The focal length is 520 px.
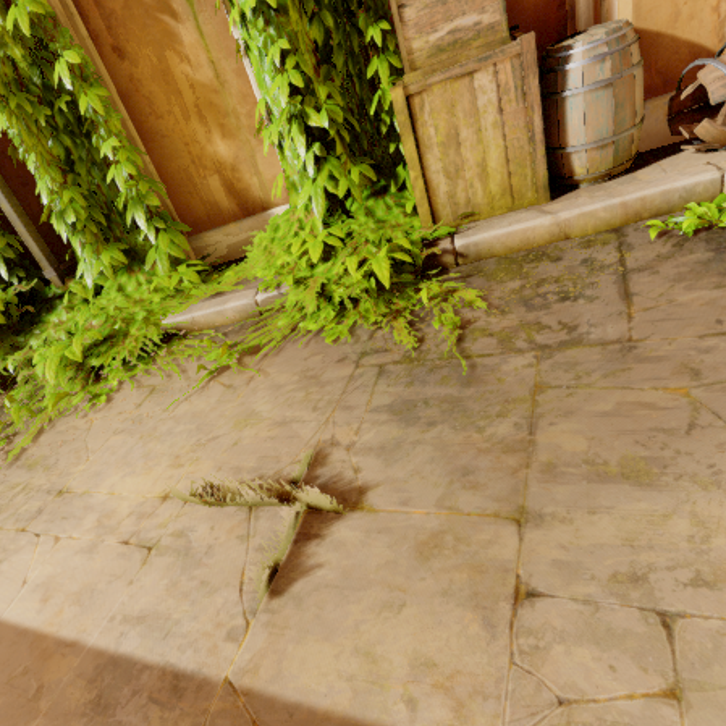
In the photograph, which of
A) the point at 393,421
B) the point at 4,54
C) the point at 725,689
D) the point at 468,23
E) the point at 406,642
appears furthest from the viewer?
the point at 4,54

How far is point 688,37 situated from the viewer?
3676 mm

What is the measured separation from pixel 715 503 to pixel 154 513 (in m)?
2.22

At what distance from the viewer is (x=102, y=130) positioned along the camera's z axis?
428 cm

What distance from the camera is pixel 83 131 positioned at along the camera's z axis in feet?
13.9

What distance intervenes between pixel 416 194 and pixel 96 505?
2893 millimetres

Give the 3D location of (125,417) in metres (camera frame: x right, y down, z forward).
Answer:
(-1.61, 0.37, 3.30)

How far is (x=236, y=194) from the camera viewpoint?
15.8ft

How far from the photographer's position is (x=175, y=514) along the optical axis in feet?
7.61

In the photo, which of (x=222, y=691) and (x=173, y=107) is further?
(x=173, y=107)

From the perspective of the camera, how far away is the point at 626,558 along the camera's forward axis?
5.22 feet

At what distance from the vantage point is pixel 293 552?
1.94 metres

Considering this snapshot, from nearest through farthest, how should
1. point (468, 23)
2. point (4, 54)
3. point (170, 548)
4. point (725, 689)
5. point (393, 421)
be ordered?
point (725, 689) → point (170, 548) → point (393, 421) → point (468, 23) → point (4, 54)

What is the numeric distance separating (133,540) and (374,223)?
2.79m

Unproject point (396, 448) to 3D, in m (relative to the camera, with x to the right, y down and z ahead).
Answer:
(0.14, 0.39, 2.29)

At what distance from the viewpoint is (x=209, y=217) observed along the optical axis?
195 inches

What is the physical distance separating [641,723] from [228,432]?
2151 mm

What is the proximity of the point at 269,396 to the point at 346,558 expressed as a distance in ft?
4.39

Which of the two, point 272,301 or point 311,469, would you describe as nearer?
point 311,469

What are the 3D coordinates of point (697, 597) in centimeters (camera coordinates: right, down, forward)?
(89, 64, 145)

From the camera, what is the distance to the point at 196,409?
3.11m

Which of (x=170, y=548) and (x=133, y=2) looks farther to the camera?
(x=133, y=2)

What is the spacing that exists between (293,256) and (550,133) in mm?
1941
